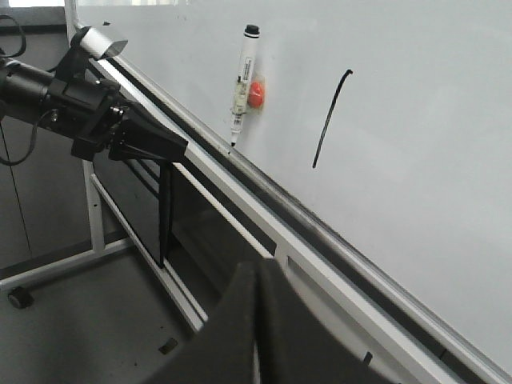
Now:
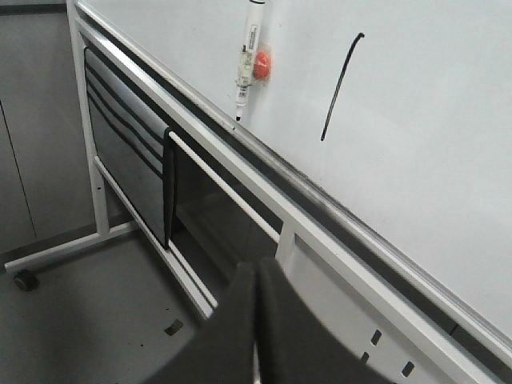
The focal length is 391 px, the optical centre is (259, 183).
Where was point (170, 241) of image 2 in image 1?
[165, 259]
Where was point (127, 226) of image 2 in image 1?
[122, 242]
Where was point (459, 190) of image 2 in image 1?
[442, 219]
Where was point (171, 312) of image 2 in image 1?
[165, 330]
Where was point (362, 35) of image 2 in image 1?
[351, 72]
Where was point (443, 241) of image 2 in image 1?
[428, 267]
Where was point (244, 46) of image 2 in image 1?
[239, 77]
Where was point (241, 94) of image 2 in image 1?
[236, 122]
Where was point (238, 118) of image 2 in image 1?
[233, 144]
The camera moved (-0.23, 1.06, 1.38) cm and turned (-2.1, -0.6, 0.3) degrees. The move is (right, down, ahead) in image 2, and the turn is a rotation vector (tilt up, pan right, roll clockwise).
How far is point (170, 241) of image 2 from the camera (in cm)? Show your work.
Same point in image 1: (165, 259)
Lens distortion: small
Without the rotation = (165, 259) rotated by (2.1, 0.6, -0.3) degrees = (170, 245)
Disparity in y = 245 − 241 = 4 px, too small to triangulate
Estimated depth ≈ 80.7 cm
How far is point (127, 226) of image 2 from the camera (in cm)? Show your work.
Same point in image 1: (122, 242)
Lens distortion: small
Without the rotation = (122, 242) rotated by (2.1, 0.6, -0.3) degrees = (128, 228)
Disparity in y = 228 − 226 = 2 px, too small to triangulate
Estimated depth ≈ 136.9 cm
